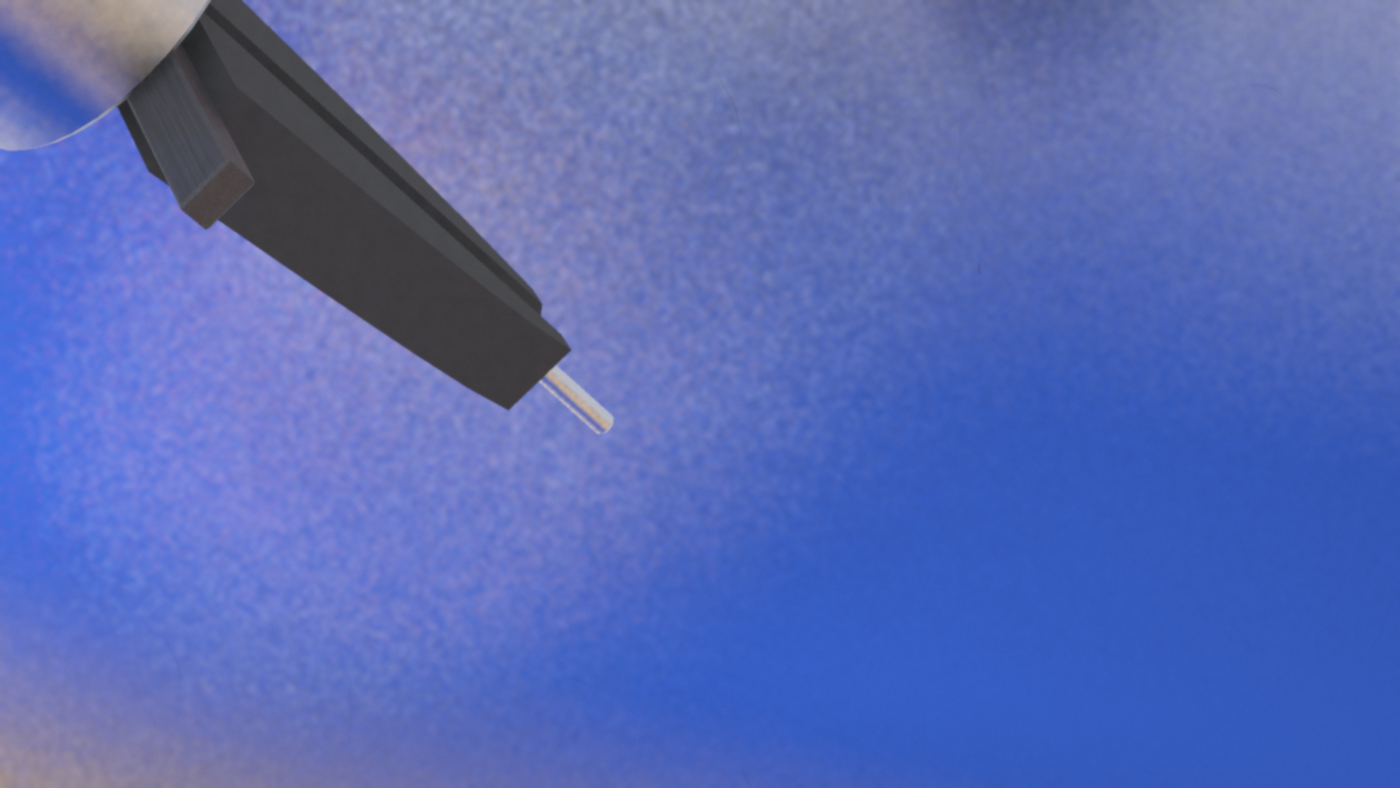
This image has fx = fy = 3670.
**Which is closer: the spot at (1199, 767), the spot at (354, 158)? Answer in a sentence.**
For the spot at (1199, 767) versus the spot at (354, 158), closer to the camera is the spot at (354, 158).

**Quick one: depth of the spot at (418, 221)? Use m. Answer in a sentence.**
The depth of the spot at (418, 221) is 0.577 m.

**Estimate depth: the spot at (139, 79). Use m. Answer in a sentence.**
In this image, the depth of the spot at (139, 79) is roughly 0.535 m.

